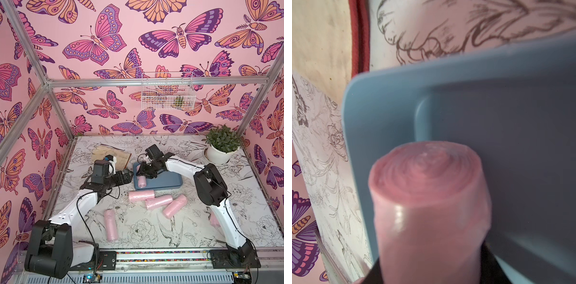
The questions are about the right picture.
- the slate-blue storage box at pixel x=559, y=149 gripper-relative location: Right: 4.6 centimeters, up: 5.8 centimeters and back: 0.9 centimeters.
